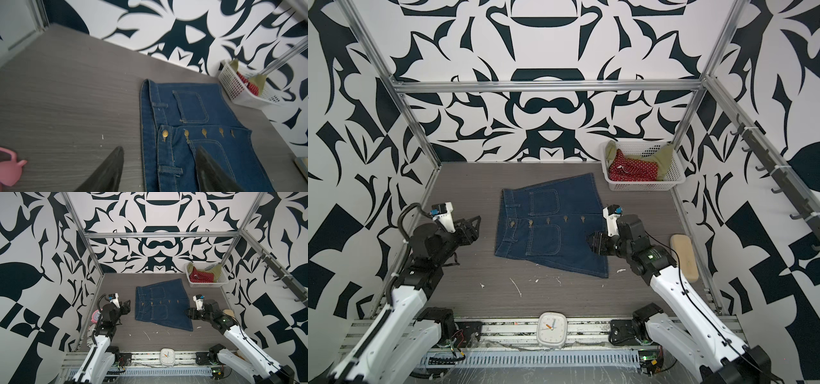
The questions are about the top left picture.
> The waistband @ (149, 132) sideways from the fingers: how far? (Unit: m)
left: 0.017
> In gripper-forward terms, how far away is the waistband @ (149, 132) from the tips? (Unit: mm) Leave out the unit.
154
